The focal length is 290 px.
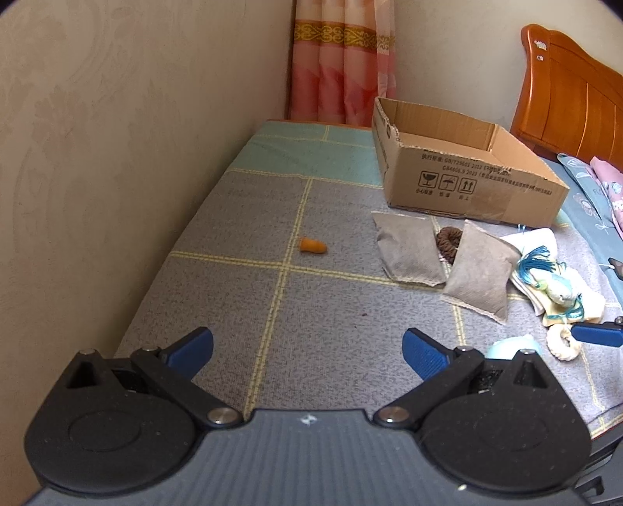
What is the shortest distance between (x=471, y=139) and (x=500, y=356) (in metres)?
0.472

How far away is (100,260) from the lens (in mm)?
179

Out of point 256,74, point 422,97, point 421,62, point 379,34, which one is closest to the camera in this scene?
point 256,74

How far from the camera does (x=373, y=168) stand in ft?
1.261

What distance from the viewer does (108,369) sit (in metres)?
0.072

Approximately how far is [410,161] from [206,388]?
0.892ft

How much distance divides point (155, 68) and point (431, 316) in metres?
0.320

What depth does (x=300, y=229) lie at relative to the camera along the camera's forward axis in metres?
0.284

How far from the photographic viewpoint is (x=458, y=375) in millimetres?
74

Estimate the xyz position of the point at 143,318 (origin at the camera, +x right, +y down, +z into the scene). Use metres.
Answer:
(-0.132, 0.045, 0.202)

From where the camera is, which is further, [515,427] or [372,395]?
[372,395]

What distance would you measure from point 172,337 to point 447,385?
18.6cm

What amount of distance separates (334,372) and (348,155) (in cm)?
32.7

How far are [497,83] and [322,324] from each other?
137.9 cm

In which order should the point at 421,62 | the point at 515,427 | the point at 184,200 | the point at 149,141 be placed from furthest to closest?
the point at 421,62, the point at 184,200, the point at 149,141, the point at 515,427

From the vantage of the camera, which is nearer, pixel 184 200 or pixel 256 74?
pixel 184 200

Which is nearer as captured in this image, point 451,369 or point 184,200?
point 451,369

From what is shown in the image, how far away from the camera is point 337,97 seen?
0.738 meters

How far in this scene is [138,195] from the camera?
0.706 feet

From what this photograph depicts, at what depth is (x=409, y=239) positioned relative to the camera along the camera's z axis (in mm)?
249

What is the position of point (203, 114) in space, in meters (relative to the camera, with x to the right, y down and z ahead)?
(-0.126, -0.178, 0.301)

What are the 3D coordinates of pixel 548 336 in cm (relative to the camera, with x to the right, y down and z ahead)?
(21.9, 6.8, 19.0)

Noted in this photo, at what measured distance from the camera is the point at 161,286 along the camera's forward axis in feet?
0.741
